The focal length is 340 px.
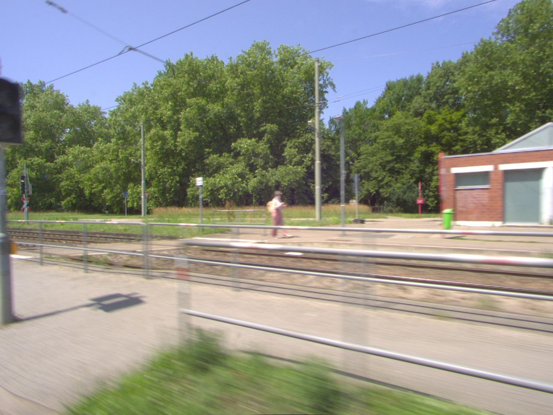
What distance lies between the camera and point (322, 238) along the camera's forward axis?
12114mm

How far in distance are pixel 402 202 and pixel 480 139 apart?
33.1ft

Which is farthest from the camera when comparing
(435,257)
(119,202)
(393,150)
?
(119,202)

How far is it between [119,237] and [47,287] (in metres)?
11.1

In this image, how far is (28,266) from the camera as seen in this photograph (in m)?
8.02

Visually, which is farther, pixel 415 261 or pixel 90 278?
pixel 415 261

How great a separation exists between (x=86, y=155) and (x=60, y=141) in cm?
2274

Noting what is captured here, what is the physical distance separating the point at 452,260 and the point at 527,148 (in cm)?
1003

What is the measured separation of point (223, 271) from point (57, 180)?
69.1 metres

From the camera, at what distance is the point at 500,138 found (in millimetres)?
34404

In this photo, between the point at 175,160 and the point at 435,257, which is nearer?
the point at 435,257

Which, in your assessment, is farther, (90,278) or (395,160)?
(395,160)

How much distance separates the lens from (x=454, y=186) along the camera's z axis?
16.3 meters

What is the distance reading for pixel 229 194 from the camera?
40958 millimetres

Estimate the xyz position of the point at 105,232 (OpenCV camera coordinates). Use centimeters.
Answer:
(-918, 129, 1862)

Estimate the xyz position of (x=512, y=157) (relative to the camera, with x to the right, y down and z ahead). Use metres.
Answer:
(10.62, -2.16, 14.91)

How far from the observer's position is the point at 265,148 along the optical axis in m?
44.0

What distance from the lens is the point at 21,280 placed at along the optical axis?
667cm

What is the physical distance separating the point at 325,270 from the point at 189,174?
139ft

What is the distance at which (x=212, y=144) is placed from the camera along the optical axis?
4798 cm

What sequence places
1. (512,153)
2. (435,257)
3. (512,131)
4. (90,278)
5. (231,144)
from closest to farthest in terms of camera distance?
(90,278), (435,257), (512,153), (512,131), (231,144)

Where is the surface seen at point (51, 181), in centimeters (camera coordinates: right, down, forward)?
(-4325, -472, 6715)

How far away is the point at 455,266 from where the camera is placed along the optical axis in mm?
7935
